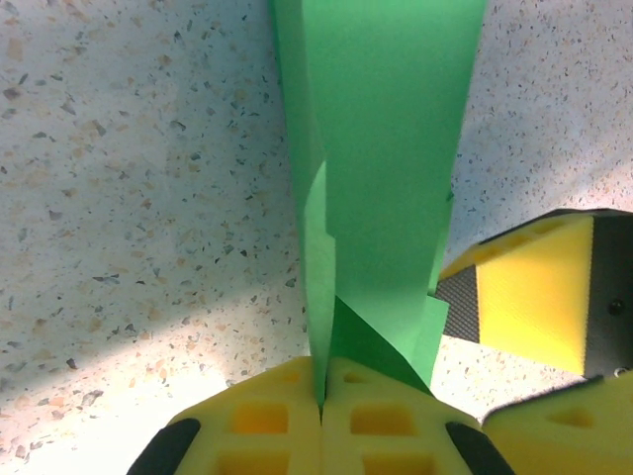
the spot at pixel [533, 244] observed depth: 5.1 in
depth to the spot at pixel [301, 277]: 5.6 in
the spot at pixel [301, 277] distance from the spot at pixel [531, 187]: 5.5 in
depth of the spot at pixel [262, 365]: 5.5 in
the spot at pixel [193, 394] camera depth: 5.0 in
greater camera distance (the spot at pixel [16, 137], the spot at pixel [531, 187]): the spot at pixel [531, 187]
